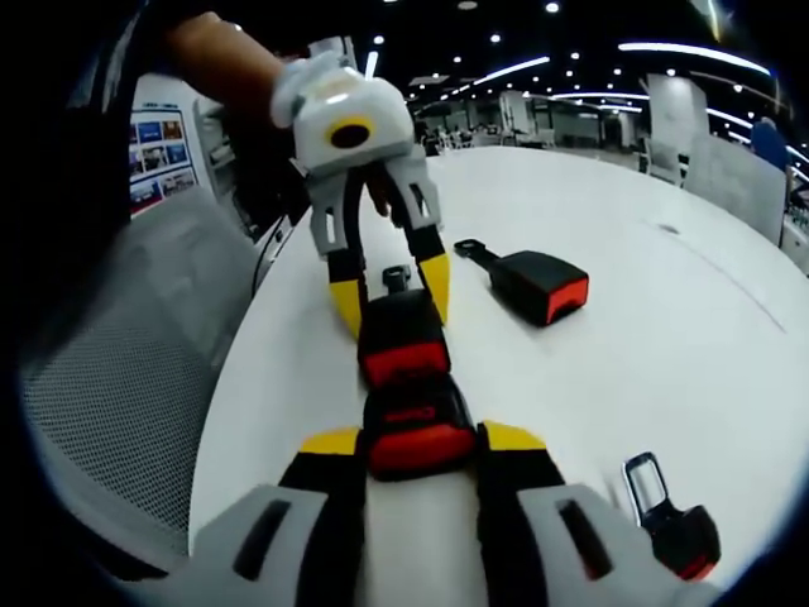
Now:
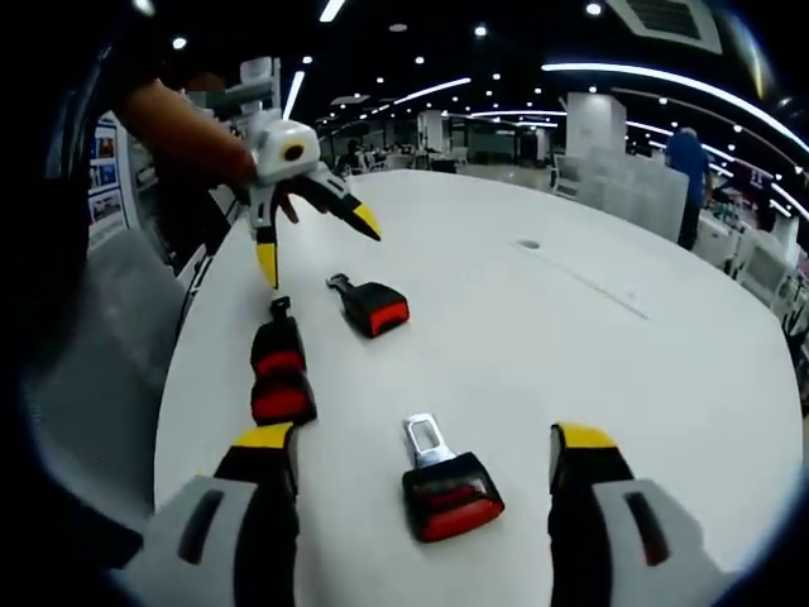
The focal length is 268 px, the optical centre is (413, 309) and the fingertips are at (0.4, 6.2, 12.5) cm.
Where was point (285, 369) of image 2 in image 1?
[424, 369]
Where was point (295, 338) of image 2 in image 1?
[431, 321]
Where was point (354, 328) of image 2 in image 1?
[511, 310]
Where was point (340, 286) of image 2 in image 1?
[474, 254]
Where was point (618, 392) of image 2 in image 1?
out of view
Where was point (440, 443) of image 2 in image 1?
[663, 495]
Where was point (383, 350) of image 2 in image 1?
[562, 345]
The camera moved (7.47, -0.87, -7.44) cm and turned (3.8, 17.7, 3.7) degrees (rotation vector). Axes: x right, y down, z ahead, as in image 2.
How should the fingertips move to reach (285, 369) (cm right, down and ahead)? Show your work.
Match in image 1: (424, 369)
Lens distortion: too large to triangulate
Depth by eye ≈ 20.3 cm
Right of the camera ≈ -10.8 cm
Down from the camera ≈ 5.1 cm
From the fingertips = (right, down, depth) - fingertips = (-10.8, 5.1, 20.3) - (0.4, 6.2, 12.5) = (-11.2, -1.1, 7.8) cm
Between the fingers? no
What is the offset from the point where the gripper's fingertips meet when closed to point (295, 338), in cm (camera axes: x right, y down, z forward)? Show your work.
Match in image 1: (431, 321)
Lens distortion: too large to triangulate
Depth by eye ≈ 22.8 cm
Right of the camera ≈ -10.9 cm
Down from the camera ≈ 2.6 cm
From the fingertips = (right, down, depth) - fingertips = (-10.9, 2.6, 22.8) - (0.4, 6.2, 12.5) = (-11.3, -3.6, 10.3) cm
Between the fingers? no
